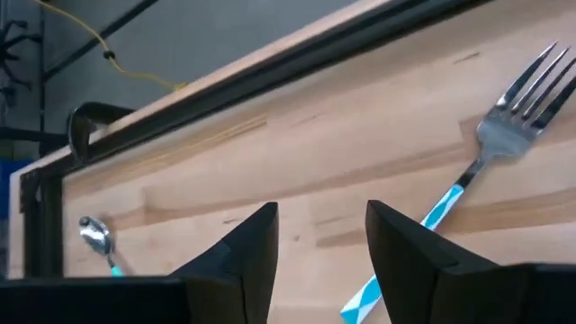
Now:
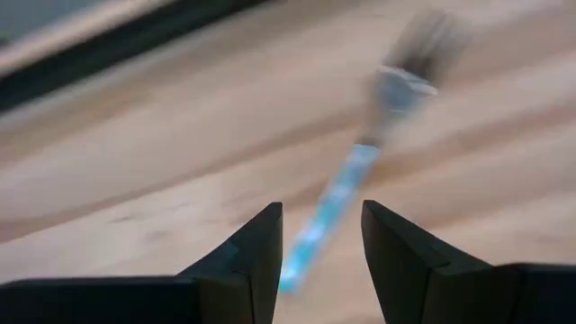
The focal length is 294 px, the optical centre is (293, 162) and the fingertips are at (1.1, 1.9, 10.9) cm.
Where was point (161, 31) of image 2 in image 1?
[283, 72]
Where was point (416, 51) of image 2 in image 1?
[525, 91]
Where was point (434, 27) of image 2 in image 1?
[553, 61]
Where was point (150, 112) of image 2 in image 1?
[265, 136]
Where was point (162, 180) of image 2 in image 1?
[264, 194]
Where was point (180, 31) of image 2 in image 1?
[301, 71]
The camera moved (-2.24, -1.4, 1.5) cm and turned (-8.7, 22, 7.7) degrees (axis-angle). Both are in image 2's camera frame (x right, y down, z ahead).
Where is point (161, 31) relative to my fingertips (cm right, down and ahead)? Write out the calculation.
Match in image 1: (283, 72)
Lens distortion: small
Without the rotation = (283, 72) rotated by (8.7, -22, -7.7) degrees = (139, 18)
Shift in x = 139 - 161 = -22 px
Pixels from centre = 139 - 293 = -154 px
Depth = (focal length * move right - pixels from centre * move ahead) / shift = (294 * (-2.24) - (-154) * 1.5) / (-22) = (-658.56 - (-231)) / (-22) = -427.56 / (-22) = 19.4 cm
Right of the camera = (x - centre x) * depth / focal length = (161 - 293) * 19.4 / 294 = -8.7 cm
Down from the camera = (y - centre y) * depth / focal length = (31 - 162) * 19.4 / 294 = -8.6 cm
Offset = (right, down, depth) - fingertips = (-8.7, -8.6, 19.4) - (1.1, 1.9, 10.9) = (-9.8, -10.5, 8.5) cm
Is that point where the fingertips would close? no
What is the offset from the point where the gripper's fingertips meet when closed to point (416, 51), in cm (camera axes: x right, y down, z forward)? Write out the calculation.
Match in image 1: (525, 91)
Lens distortion: small
Without the rotation = (525, 91) rotated by (8.7, -22, -7.7) degrees = (374, 39)
Shift in x = 374 - 416 = -42 px
Pixels from centre = 374 - 293 = 81 px
Depth = (focal length * move right - pixels from centre * move ahead) / shift = (294 * (-2.24) - 81 * 1.5) / (-42) = (-658.56 - 121.5) / (-42) = -780.06 / (-42) = 18.6 cm
Right of the camera = (x - centre x) * depth / focal length = (416 - 293) * 18.6 / 294 = 7.8 cm
Down from the camera = (y - centre y) * depth / focal length = (51 - 162) * 18.6 / 294 = -7.0 cm
Offset = (right, down, depth) - fingertips = (7.8, -7.0, 18.6) - (1.1, 1.9, 10.9) = (6.7, -8.9, 7.7) cm
Is that point where the fingertips would close? no
